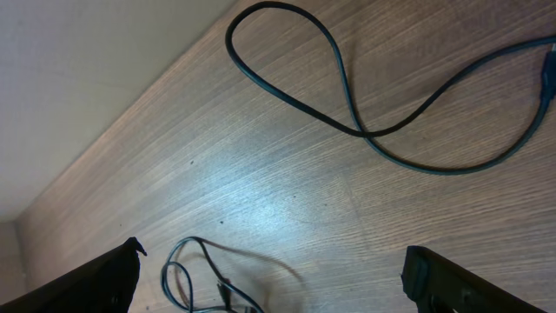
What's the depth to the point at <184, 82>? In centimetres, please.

47.1 centimetres.

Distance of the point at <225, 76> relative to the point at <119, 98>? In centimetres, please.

24.2 centimetres.

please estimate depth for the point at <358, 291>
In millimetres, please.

330 millimetres.

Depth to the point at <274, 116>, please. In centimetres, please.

38.2 centimetres.

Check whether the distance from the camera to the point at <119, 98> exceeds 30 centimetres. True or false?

True.

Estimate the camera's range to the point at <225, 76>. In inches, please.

16.7 inches.

